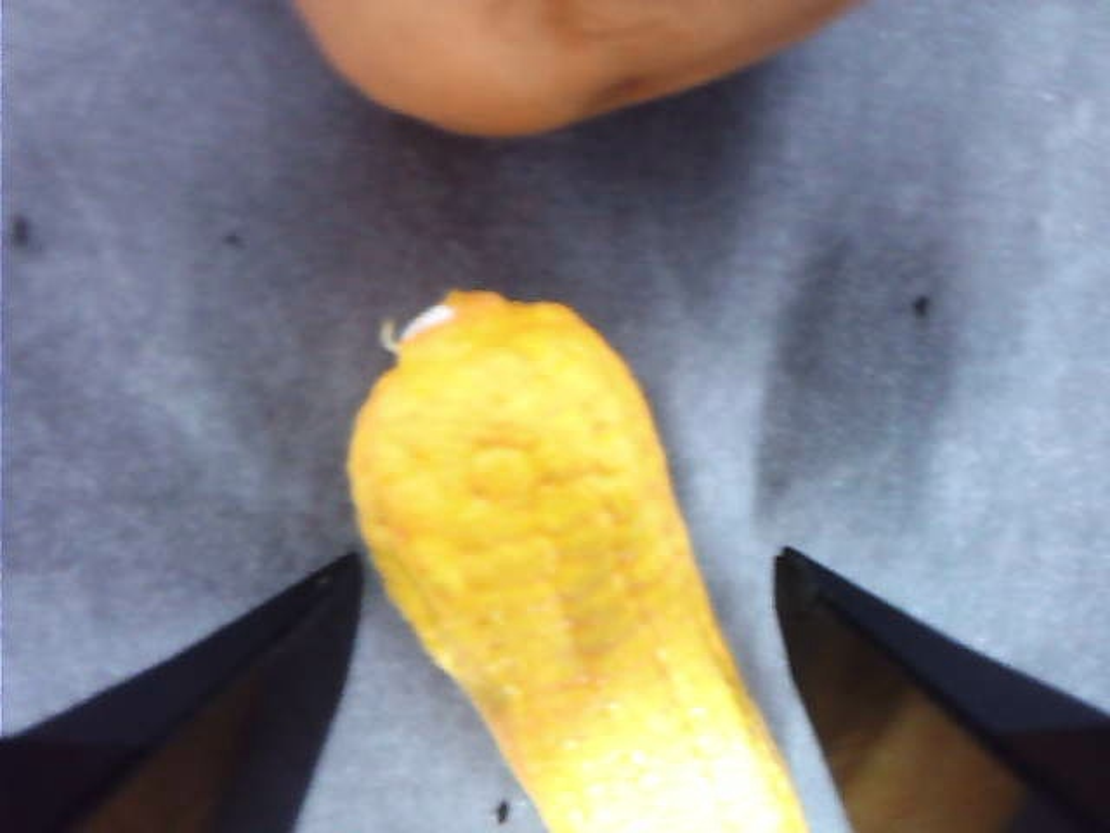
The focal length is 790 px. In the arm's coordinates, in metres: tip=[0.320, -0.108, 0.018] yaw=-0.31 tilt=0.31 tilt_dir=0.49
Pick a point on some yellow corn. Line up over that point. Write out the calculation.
Yellow corn: pixel (540, 592)
Going straight down, the gripper lands at: (567, 576)
Error right in the image ~ -0.010 m
Error up in the image ~ 0.009 m (measured parallel to the ground, though from here the point appears below the landing spot)
Image right, in the arm's axes = (cos(yaw), sin(yaw)) = (cos(-0.31), sin(-0.31)) = (0.952, -0.305)
Image up, in the arm's axes = (-sin(yaw), cos(yaw)) = (0.305, 0.952)
Move = error right * image right + error up * image up = -0.010 * (0.952, -0.305) + 0.009 * (0.305, 0.952) = (-0.007, 0.012) m
Target = tip + move = (0.320, -0.108) + (-0.007, 0.012) = (0.313, -0.096) m
Distance to move = sqrt((-0.007)**2 + 0.012**2) = 0.014 m
Lined up to begin with (within 0.02 m)? 0.014 < 0.02, so yes
